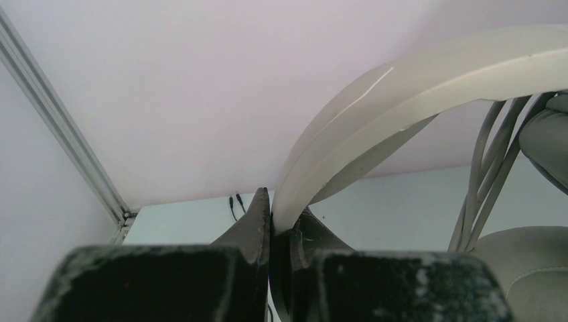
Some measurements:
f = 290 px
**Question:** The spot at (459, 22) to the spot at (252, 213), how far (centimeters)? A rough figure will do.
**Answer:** 56 centimeters.

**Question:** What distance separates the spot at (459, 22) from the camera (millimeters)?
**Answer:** 493 millimeters.

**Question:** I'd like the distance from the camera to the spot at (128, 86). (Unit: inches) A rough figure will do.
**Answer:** 21 inches.

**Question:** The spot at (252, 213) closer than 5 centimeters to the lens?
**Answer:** No.

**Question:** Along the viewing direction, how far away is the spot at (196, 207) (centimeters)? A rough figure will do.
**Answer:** 67 centimeters.

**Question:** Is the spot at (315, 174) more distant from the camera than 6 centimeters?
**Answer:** Yes.

